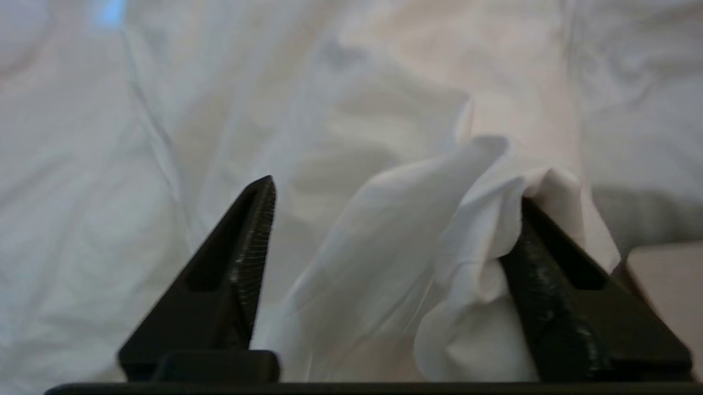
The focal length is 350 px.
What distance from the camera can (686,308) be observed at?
1.049ft

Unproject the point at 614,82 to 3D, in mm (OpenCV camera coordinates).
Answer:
(299, -134, 404)

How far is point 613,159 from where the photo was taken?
0.38 meters

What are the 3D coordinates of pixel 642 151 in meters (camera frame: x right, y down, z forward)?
(0.307, -0.050, 0.375)

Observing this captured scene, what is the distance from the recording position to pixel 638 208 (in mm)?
369

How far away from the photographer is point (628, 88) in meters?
0.40

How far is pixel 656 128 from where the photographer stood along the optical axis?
1.248 ft

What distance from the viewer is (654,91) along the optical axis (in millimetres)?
393

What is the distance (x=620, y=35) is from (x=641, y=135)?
128 millimetres

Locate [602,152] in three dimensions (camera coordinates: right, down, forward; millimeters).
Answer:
(269, -49, 380)

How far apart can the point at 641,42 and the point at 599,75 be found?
57 mm

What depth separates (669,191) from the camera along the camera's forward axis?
0.36m

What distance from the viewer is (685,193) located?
36.1cm

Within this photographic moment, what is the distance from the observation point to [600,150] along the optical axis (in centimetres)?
38.2
